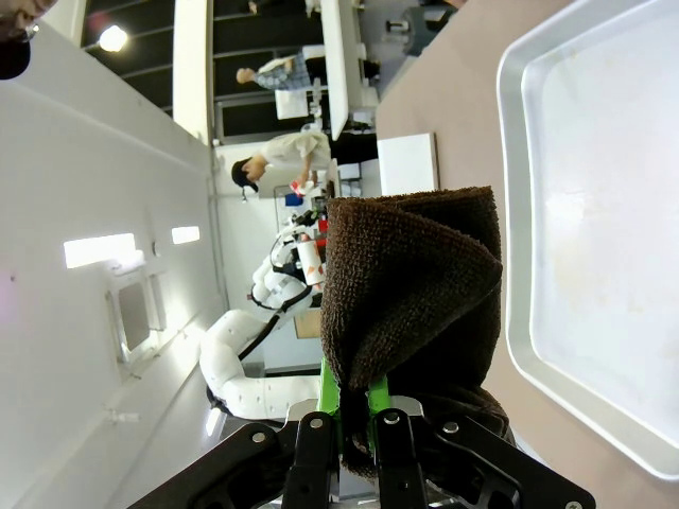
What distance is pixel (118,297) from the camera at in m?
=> approximately 2.53 metres
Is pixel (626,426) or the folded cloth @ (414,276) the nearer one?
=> the folded cloth @ (414,276)
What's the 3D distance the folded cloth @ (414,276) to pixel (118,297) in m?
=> approximately 2.93 metres
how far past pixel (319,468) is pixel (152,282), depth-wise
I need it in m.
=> approximately 3.08 metres
